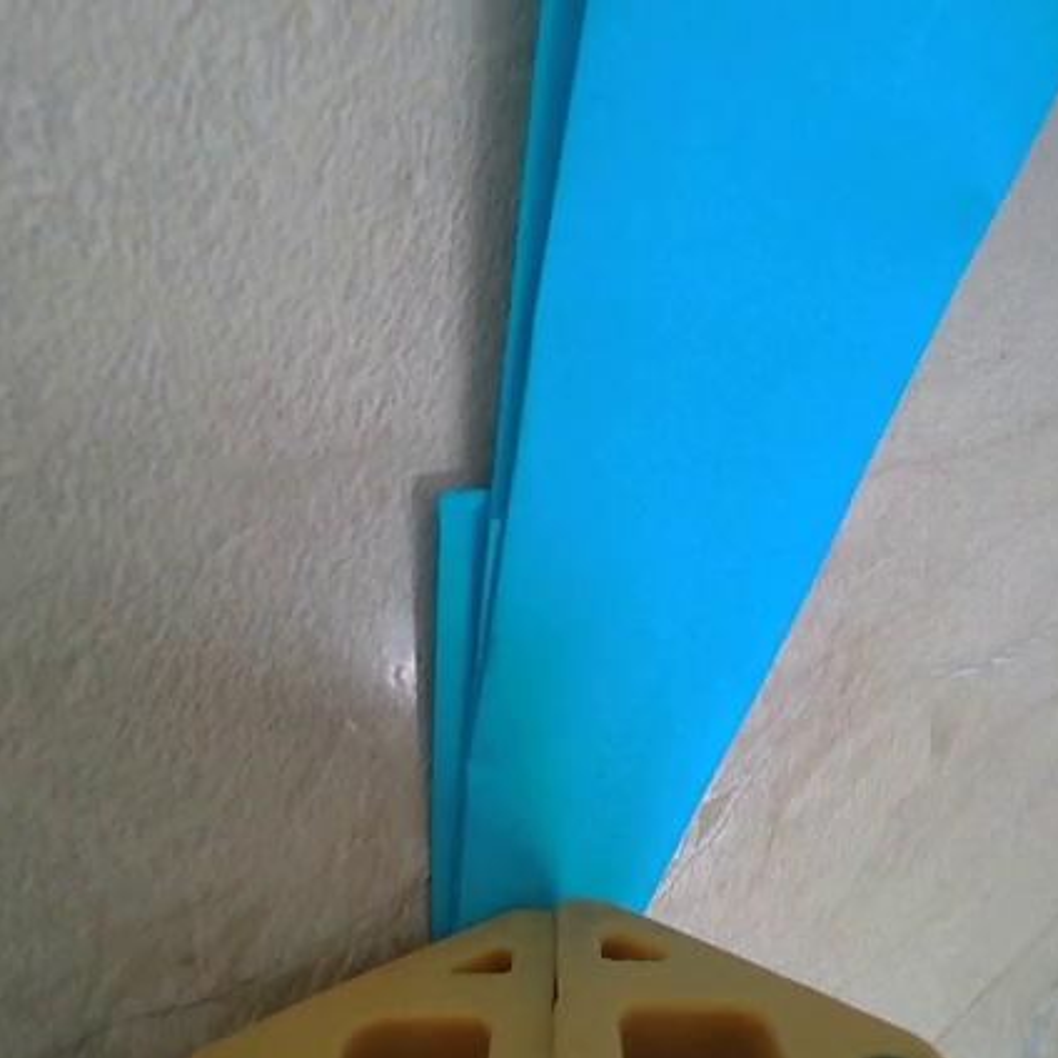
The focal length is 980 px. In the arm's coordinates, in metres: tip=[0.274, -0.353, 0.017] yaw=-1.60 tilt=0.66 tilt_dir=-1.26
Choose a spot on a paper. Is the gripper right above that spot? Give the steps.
Paper: at (727, 375)
Spot straight below the gripper: (541, 940)
Error right in the picture ~ 0.015 m
Error up in the picture ~ 0.054 m
Picture right, in the arm's axes = (cos(yaw), sin(yaw)) = (cos(-1.60), sin(-1.60)) = (-0.029, -1.000)
Picture up, in the arm's axes = (-sin(yaw), cos(yaw)) = (1.000, -0.029)
Move = error right * picture right + error up * picture up = 0.015 * (-0.029, -1.000) + 0.054 * (1.000, -0.029) = (0.054, -0.017) m
Goal = tip + move = (0.274, -0.353) + (0.054, -0.017) = (0.328, -0.370) m
Length of the move = sqrt(0.054**2 + (-0.017)**2) = 0.057 m
Lined up (within 0.02 m)? 0.057 >= 0.02, so no
